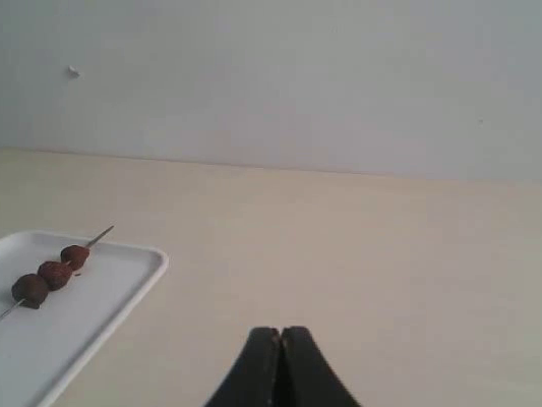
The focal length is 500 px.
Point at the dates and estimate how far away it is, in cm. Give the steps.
Pixel: (52, 276)
Edges: (46, 261), (65, 285)
Size in pixels = sqrt((65 - 46)**2 + (285 - 261)**2) = 31 px
Physical size ~ 2.8 cm
Distance from the camera = focal length * physical size / size in pixels = 500 * 2.8 / 31 = 45.2 cm
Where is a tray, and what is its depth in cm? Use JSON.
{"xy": [108, 306], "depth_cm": 44.3}
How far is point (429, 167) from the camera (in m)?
0.654
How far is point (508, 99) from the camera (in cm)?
58.5
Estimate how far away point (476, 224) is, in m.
0.565
